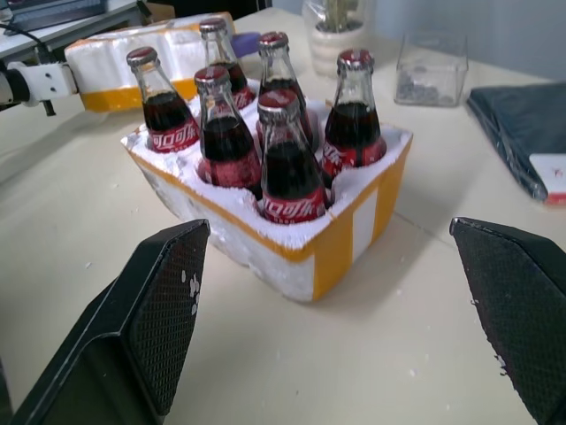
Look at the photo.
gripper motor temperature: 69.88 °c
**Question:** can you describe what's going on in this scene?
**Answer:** a white foam holder with orange tape on it sits on a pale tabletop, with six glass bottles of dark soda standing in it. two black gripper fingers reach in from the bottom corners. behind it there's another taped white block, a potted plant, a clear container and something dark and flat on the right.

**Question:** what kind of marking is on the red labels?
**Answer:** white chinese lettering

**Question:** Tell me how far into the scene the spot at pixel x=215, y=58 sits, measured from the camera.
**Answer:** 39.0 centimeters

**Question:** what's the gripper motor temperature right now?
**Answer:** 69.88 °c

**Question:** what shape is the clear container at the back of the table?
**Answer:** it's boxy, with straight sides and an open-looking top.

